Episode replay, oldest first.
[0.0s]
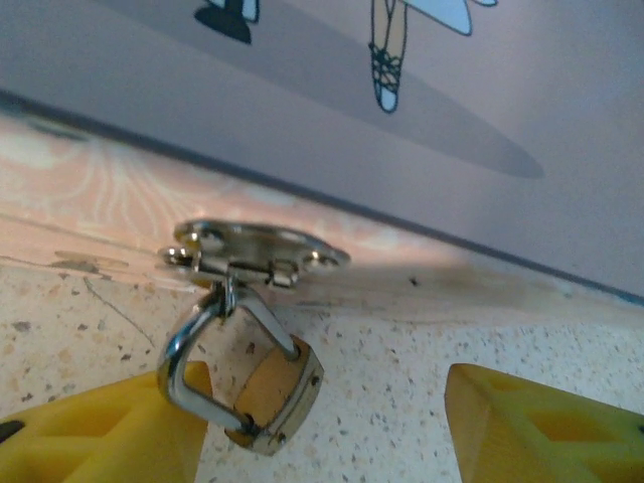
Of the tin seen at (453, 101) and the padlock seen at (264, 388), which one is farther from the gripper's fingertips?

The tin.

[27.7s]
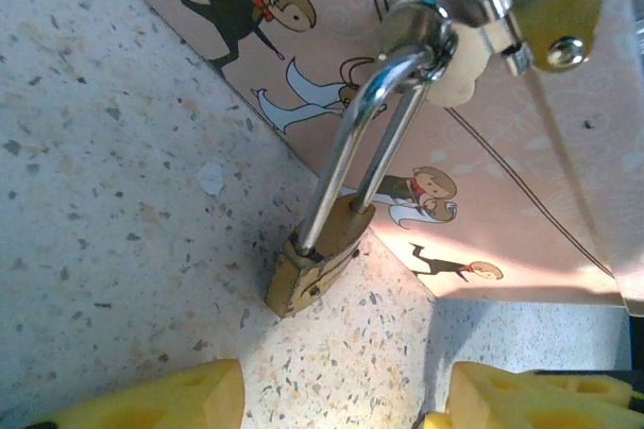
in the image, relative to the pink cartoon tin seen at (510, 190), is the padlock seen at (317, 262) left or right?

Left.

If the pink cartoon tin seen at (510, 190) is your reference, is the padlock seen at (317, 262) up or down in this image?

Down.

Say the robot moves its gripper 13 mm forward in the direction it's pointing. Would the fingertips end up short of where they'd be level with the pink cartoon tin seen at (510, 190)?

Yes.

